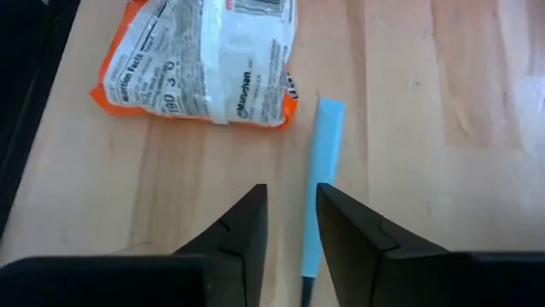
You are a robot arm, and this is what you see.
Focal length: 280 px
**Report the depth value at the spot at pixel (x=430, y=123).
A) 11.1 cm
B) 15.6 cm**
B

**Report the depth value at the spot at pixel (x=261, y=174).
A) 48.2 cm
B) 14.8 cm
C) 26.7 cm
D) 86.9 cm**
B

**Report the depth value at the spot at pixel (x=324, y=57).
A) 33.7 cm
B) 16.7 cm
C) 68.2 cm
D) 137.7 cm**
B

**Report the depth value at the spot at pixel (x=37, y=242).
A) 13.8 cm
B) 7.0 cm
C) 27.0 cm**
A

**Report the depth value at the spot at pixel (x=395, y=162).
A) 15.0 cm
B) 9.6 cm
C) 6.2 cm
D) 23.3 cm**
A

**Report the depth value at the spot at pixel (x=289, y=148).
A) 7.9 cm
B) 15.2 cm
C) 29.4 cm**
B

